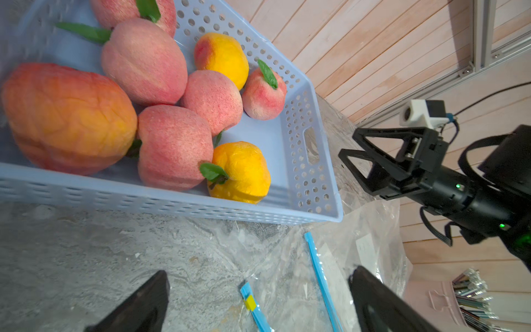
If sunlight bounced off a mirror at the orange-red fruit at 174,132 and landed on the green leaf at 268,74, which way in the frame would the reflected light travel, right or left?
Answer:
right
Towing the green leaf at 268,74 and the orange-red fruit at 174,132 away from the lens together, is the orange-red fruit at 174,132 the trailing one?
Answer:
yes
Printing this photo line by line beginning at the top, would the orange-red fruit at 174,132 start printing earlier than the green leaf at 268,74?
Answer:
no
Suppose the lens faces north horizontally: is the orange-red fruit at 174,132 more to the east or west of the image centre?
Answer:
west
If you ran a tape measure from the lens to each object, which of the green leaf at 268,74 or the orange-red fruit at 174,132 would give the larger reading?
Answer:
the green leaf
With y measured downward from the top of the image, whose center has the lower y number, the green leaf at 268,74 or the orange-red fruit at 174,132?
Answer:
the green leaf
